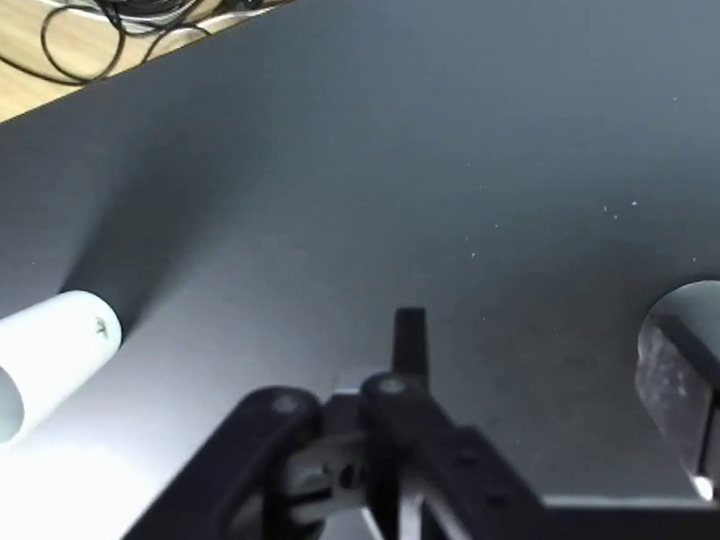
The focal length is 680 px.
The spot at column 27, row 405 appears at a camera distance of 50.5 cm.
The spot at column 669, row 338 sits 14.6 cm from the camera.
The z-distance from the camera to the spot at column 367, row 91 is 49.4 cm.
